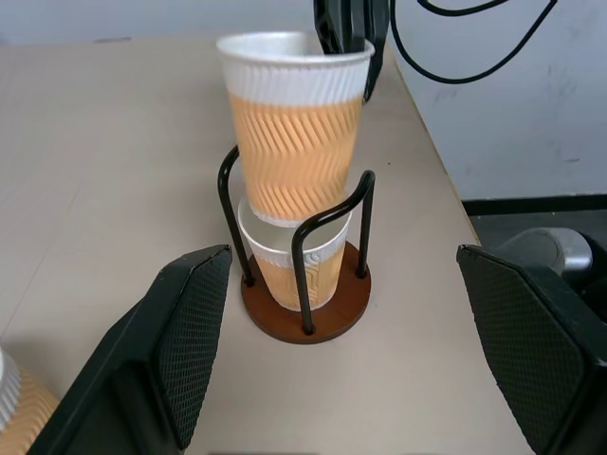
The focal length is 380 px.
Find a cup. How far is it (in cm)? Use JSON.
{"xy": [296, 99], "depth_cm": 16.0}
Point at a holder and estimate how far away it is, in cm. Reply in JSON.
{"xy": [346, 307], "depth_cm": 28.7}
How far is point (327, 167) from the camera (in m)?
0.19
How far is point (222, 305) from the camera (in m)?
0.10
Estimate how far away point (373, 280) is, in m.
0.31
